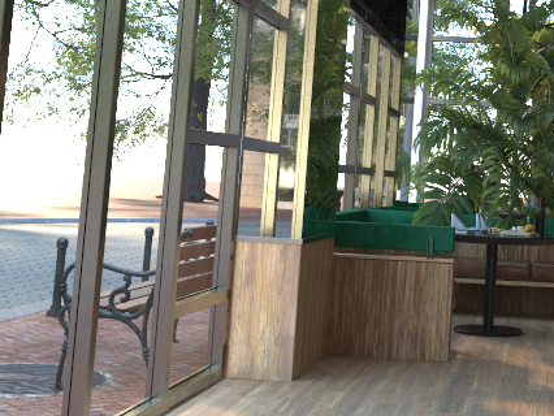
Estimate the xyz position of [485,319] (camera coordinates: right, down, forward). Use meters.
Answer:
(1.59, 0.86, 8.90)

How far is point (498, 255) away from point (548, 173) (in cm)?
99

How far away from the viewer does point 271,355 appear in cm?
672

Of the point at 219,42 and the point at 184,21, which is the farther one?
the point at 219,42

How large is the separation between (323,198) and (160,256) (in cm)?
171

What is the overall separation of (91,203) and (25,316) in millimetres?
601

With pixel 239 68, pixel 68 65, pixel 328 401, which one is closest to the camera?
pixel 68 65

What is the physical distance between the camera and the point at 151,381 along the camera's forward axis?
578cm

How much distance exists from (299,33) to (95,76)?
211 centimetres

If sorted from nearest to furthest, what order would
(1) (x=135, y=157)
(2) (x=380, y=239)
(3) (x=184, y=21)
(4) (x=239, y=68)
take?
(1) (x=135, y=157)
(3) (x=184, y=21)
(4) (x=239, y=68)
(2) (x=380, y=239)

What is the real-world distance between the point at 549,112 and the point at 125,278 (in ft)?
19.4

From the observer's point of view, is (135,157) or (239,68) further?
(239,68)

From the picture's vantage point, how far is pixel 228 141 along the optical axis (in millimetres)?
6472

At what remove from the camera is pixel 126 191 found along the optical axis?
5223 mm

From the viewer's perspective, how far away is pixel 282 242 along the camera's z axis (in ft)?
21.9

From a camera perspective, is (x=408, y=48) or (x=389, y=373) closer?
(x=389, y=373)

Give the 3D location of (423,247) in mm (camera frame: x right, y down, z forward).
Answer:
(939, 264, 7550)

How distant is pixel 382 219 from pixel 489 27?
2083mm

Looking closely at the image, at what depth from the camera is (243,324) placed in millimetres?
6753

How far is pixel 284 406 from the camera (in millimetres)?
6008

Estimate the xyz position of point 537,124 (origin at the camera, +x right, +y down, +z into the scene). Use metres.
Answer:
(2.30, -0.72, 10.14)

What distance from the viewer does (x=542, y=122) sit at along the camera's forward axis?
1024 centimetres

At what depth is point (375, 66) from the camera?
10.6 m
